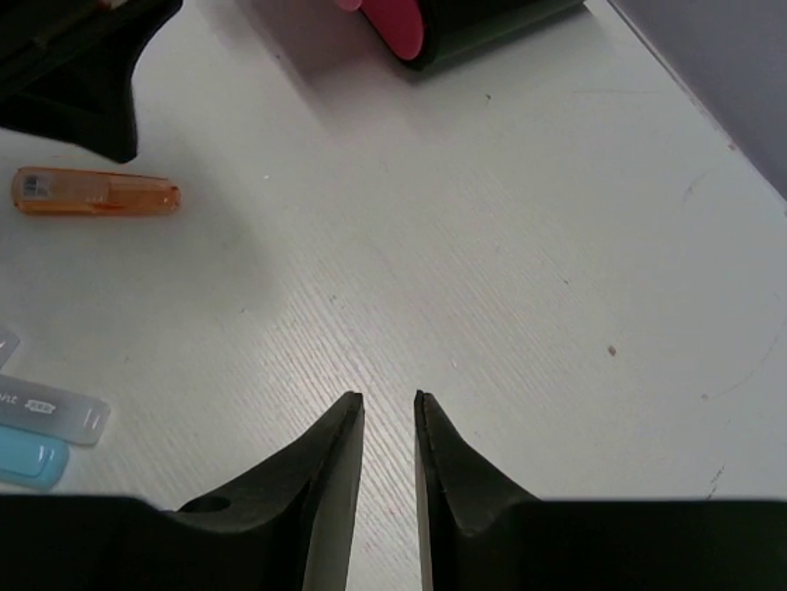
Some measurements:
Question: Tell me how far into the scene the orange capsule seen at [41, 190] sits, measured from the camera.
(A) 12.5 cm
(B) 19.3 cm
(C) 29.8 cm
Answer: (C) 29.8 cm

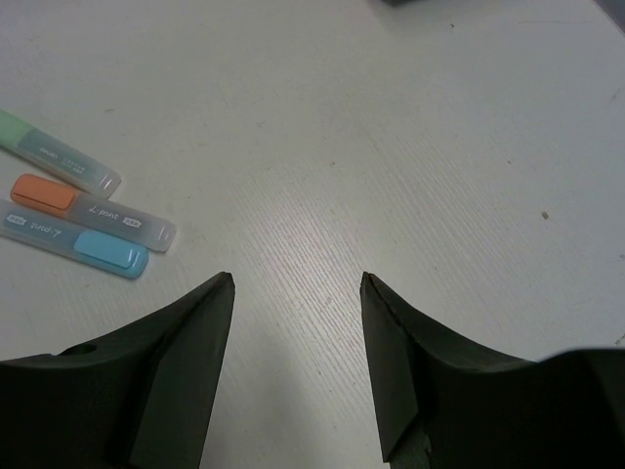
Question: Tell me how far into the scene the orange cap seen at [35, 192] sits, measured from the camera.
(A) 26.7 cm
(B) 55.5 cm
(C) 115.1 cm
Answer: (A) 26.7 cm

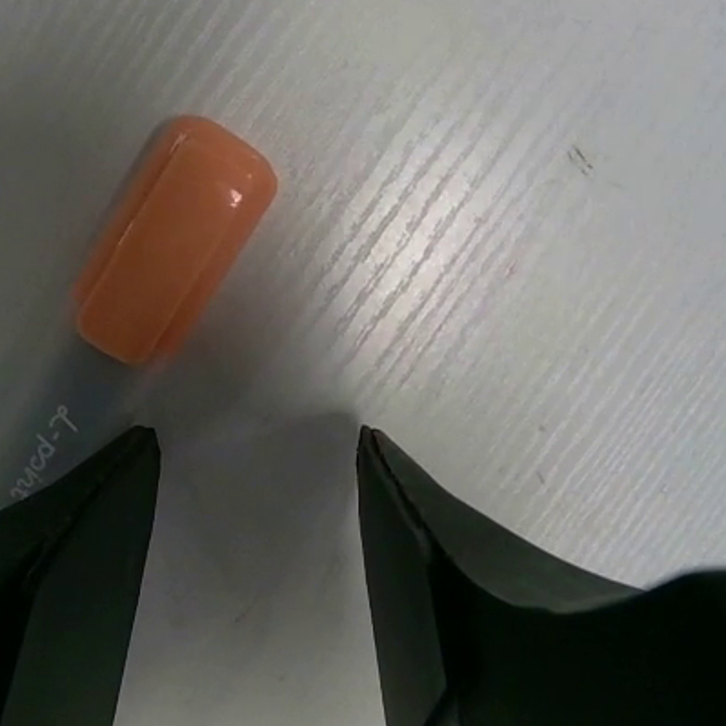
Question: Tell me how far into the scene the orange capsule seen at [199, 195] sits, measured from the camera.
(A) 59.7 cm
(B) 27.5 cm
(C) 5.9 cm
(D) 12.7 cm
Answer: (D) 12.7 cm

